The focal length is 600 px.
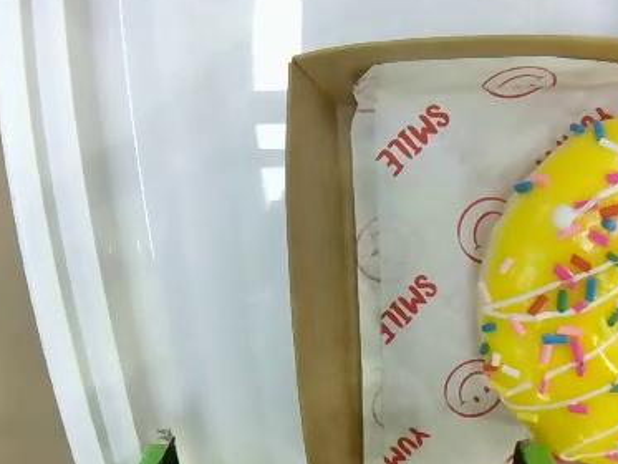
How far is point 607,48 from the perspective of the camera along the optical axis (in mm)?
115

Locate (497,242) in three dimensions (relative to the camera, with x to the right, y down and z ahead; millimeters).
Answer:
(43, 2, 131)

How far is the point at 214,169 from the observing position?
14.8cm

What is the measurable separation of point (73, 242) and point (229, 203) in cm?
4.0

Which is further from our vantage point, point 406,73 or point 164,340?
point 164,340

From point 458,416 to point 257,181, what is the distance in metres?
0.09

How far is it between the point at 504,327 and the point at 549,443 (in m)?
0.03

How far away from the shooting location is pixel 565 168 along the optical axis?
0.404 ft

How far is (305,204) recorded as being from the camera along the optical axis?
0.419ft

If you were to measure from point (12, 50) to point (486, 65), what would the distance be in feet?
0.35

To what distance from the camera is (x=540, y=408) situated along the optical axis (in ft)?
0.42

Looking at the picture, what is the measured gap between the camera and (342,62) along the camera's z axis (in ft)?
0.39

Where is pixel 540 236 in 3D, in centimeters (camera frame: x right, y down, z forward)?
(5.0, 0.0, 12.3)

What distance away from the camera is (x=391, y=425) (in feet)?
0.53

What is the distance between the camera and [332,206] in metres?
0.14

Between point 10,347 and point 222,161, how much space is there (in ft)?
0.30

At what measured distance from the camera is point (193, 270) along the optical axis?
0.15 m

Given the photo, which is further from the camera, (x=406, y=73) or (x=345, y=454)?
(x=345, y=454)

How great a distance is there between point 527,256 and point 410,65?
0.05m

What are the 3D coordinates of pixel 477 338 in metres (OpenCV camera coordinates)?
(0.045, 0.028, 0.155)
